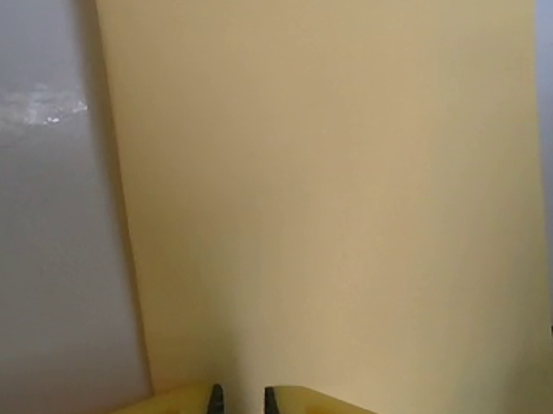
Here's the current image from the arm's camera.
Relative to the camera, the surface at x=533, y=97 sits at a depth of 14 cm.
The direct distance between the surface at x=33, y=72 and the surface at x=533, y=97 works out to 11 cm.
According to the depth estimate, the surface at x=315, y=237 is 10 cm from the camera.
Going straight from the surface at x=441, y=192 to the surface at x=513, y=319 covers 4 cm.
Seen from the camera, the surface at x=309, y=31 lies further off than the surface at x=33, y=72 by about 2 cm.
